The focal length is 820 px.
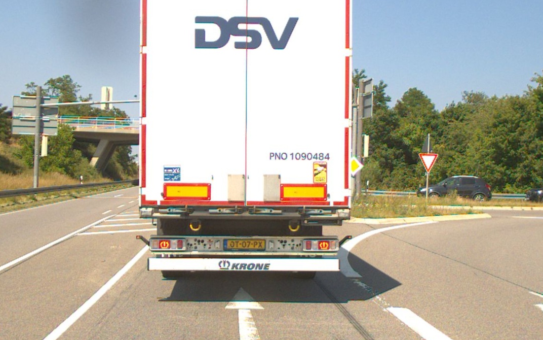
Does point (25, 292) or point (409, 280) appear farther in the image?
point (409, 280)

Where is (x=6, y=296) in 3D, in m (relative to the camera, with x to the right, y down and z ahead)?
(-3.37, 1.53, 10.31)

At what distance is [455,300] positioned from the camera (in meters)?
10.7

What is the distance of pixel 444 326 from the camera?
28.4ft

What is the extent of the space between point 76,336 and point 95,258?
7254 mm

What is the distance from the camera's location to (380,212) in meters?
28.6

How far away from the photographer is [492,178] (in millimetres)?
60919

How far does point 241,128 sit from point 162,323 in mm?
2646

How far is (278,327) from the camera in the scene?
8.45m

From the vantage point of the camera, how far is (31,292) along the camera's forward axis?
1063 centimetres

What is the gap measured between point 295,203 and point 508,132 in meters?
51.2

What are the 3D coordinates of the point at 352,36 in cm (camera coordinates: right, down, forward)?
(99, -155, 1004)

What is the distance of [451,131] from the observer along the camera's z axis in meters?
77.4

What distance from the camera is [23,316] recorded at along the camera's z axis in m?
8.82

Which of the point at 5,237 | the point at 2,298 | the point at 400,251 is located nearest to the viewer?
the point at 2,298

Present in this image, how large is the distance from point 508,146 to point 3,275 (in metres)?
50.5

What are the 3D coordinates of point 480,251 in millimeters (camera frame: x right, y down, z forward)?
(4611, 1710, 18156)

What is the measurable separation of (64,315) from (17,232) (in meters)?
13.5

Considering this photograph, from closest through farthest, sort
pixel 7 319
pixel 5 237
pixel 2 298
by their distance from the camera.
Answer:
pixel 7 319, pixel 2 298, pixel 5 237

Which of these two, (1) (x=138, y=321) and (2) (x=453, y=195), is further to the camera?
(2) (x=453, y=195)

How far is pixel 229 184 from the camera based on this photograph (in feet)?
33.3

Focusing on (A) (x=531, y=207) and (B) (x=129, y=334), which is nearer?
(B) (x=129, y=334)

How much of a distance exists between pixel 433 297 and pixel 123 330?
4.51 m
